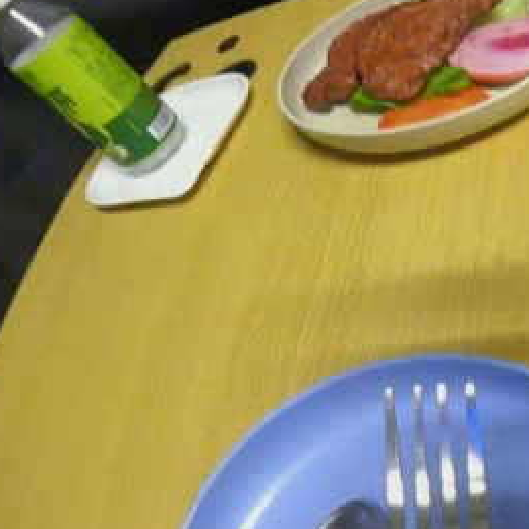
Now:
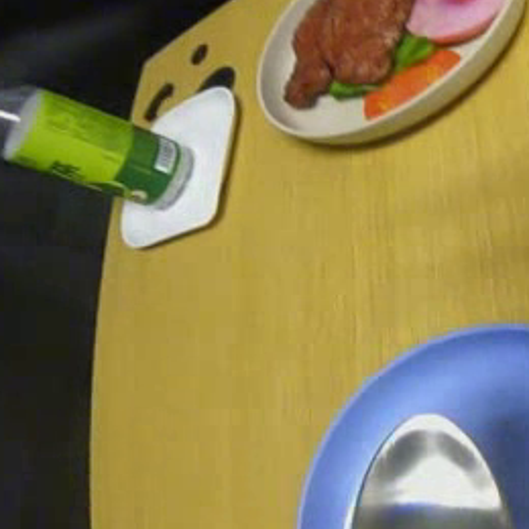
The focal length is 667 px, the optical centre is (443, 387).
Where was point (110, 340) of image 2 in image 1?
[33, 294]
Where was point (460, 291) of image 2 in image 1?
[426, 318]
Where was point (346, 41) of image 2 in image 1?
[385, 56]
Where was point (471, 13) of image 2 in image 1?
[516, 60]
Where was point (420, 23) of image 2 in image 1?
[462, 57]
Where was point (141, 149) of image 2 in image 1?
[141, 107]
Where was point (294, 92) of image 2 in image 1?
[314, 92]
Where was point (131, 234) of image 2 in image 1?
[95, 191]
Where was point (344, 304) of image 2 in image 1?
[296, 307]
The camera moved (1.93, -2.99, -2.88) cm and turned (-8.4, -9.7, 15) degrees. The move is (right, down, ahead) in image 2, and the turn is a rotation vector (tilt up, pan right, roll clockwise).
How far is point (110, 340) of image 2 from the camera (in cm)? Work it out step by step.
Match in image 1: (33, 294)
Lens distortion: too large to triangulate
Depth by eye: about 51.1 cm
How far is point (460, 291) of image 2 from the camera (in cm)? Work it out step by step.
Match in image 1: (426, 318)
Lens distortion: too large to triangulate
Depth by eye: about 32.4 cm
